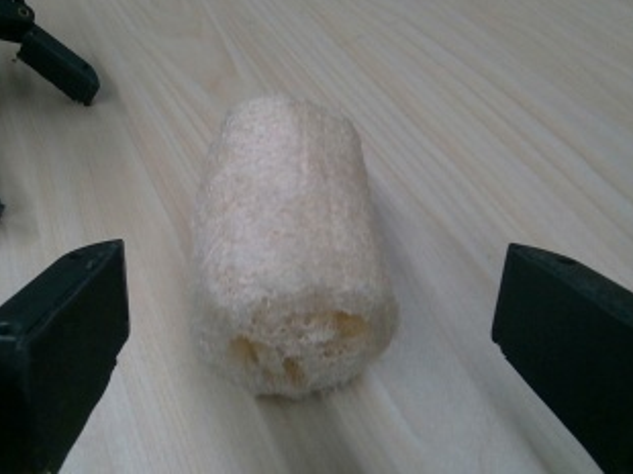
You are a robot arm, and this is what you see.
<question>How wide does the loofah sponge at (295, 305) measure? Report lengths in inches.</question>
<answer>2.2 inches</answer>
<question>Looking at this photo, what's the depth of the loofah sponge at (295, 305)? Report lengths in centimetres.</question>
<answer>11.6 centimetres</answer>
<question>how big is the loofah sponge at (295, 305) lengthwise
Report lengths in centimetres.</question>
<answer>10.0 centimetres</answer>
